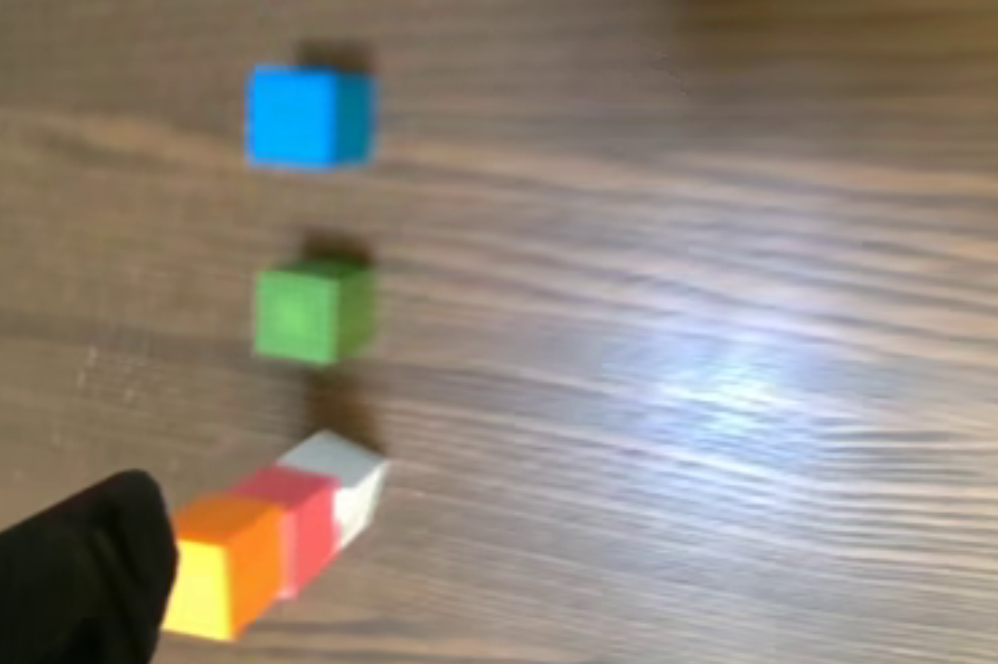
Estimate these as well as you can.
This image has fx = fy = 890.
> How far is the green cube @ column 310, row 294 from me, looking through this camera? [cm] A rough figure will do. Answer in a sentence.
Measured from the camera, the green cube @ column 310, row 294 is 27 centimetres away.
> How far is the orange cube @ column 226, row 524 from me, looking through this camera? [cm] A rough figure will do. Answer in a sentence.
Measured from the camera, the orange cube @ column 226, row 524 is 24 centimetres away.
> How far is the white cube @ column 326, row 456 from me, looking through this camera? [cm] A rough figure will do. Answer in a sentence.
Measured from the camera, the white cube @ column 326, row 456 is 29 centimetres away.
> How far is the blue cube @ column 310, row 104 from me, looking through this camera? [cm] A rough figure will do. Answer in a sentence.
Measured from the camera, the blue cube @ column 310, row 104 is 27 centimetres away.
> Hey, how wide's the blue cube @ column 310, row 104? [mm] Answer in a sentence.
From the image, the width of the blue cube @ column 310, row 104 is estimated at 37 millimetres.
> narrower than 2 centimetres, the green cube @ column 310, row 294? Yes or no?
no
